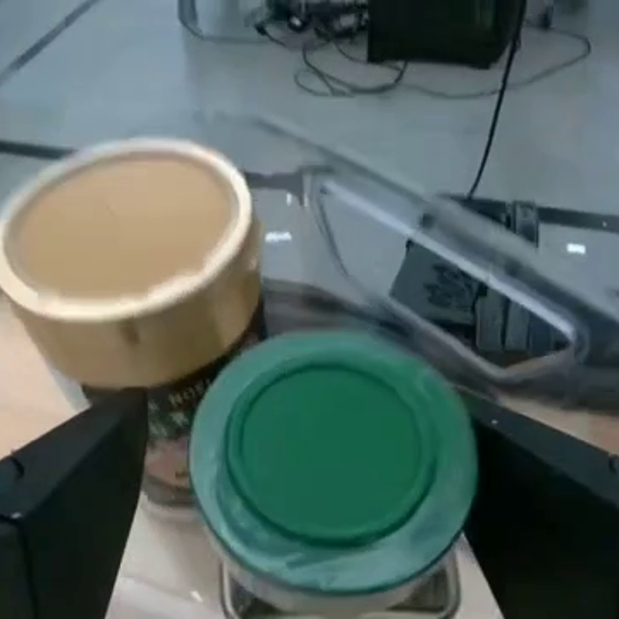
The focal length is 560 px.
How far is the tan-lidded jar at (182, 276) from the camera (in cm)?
11.9
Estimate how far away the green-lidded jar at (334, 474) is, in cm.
8.4
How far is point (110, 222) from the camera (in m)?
0.121
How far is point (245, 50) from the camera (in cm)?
221.5
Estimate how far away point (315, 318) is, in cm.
22.7
